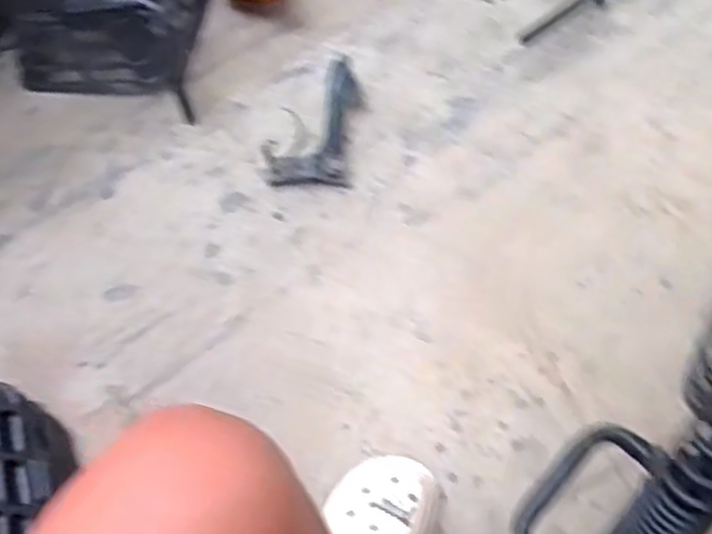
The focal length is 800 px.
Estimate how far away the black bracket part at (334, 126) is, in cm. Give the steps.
Edge pixels: (336, 55), (309, 185)
True span ≈ 18.9 cm
Span in pixels = √((336 − 309)² + (185 − 55)²) = 133 px
Distance = focal length × true span / span in pixels = 800 × 18.9 / 133 = 113.7 cm
